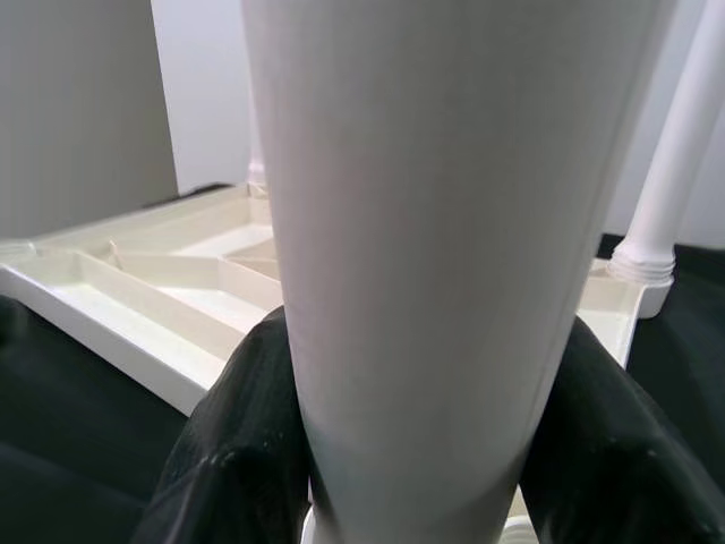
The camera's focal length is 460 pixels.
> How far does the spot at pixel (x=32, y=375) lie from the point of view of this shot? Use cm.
~30.0cm
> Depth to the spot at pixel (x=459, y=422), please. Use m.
~0.055m
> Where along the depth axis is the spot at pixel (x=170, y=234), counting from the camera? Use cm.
~49.8cm
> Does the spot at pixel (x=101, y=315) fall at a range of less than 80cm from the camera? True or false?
true
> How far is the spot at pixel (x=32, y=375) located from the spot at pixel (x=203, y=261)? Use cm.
~15.4cm
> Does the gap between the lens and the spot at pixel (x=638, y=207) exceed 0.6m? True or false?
false
